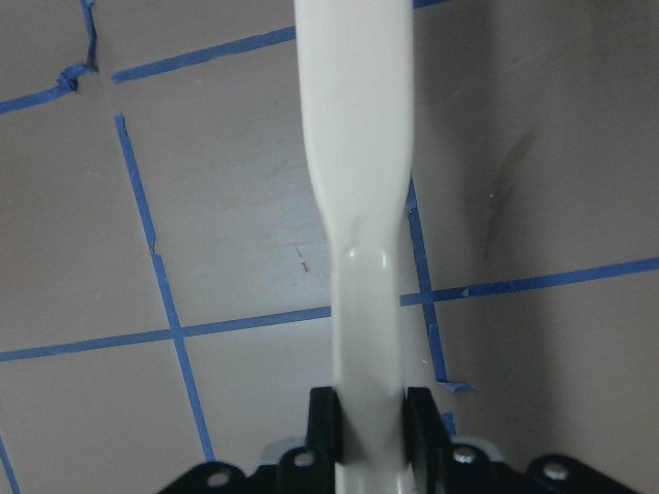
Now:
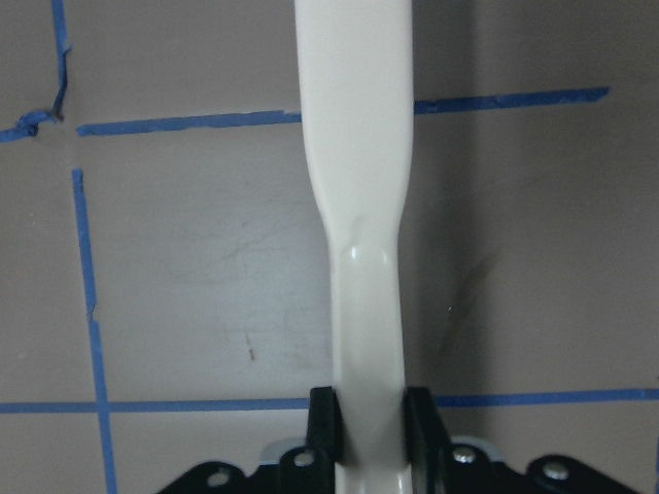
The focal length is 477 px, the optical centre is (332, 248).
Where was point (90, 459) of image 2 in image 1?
[173, 382]
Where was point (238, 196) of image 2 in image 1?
[269, 115]
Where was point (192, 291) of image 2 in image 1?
[240, 215]
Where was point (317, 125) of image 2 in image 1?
moved
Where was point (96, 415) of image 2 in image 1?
[172, 341]
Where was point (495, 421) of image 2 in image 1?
[548, 303]
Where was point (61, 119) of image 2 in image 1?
[96, 70]
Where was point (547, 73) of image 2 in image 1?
out of view
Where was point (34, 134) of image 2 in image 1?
[75, 88]
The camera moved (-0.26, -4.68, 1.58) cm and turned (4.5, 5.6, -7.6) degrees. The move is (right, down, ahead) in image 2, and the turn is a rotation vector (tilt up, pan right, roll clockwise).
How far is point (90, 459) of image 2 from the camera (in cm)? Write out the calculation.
In image 1: (173, 382)
Lens distortion: small
Corrected for the turn = (173, 382) rotated by (-4.5, -5.6, 7.6) degrees = (94, 403)
Shift in y = 403 − 459 = -56 px
Pixels from centre = 403 − 248 = 155 px
Depth = (focal length × move down − pixels from centre × move ahead) ÷ shift = (477 × (-4.68) − 155 × 1.58) ÷ (-56) = (-2232.36 − 244.9) ÷ (-56) = -2477.26 ÷ (-56) = 44.2 cm
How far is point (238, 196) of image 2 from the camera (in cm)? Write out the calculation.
In image 1: (269, 115)
Lens distortion: small
Corrected for the turn = (269, 115) rotated by (-4.5, -5.6, 7.6) degrees = (238, 143)
Shift in y = 143 − 196 = -53 px
Pixels from centre = 143 − 248 = -105 px
Depth = (focal length × move down − pixels from centre × move ahead) ÷ shift = (477 × (-4.68) − (-105) × 1.58) ÷ (-53) = (-2232.36 − (-165.9)) ÷ (-53) = -2066.46 ÷ (-53) = 39.0 cm
